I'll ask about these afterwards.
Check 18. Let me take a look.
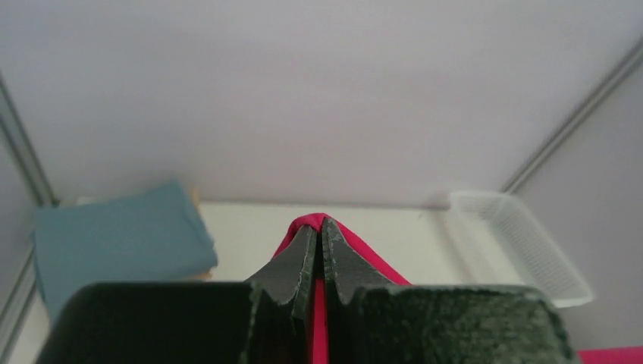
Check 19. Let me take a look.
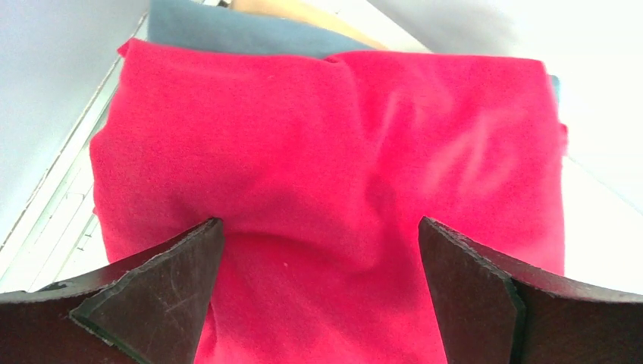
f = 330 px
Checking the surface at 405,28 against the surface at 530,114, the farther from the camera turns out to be the surface at 405,28.
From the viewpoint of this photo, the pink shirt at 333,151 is 15.3 cm away.
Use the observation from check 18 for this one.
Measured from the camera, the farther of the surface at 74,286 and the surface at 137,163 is the surface at 137,163.
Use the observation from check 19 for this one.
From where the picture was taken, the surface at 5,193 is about 20.1 cm away.
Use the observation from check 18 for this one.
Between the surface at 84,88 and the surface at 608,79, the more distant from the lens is the surface at 608,79.
